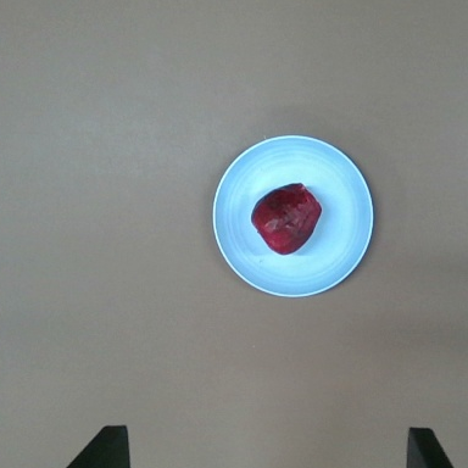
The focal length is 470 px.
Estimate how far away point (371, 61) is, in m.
0.57
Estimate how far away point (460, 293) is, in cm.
61.6
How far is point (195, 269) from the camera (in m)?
0.63
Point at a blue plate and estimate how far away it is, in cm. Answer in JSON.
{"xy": [340, 237], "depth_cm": 60.0}
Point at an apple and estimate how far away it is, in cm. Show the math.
Position in the image: (285, 217)
Endpoints: (262, 237), (314, 197)
Apparent size = sqrt((314 - 262)^2 + (237 - 197)^2) = 66 px
True size ≈ 7.6 cm
Distance = focal length * true size / apparent size = 470 * 7.6 / 66 = 54.1 cm
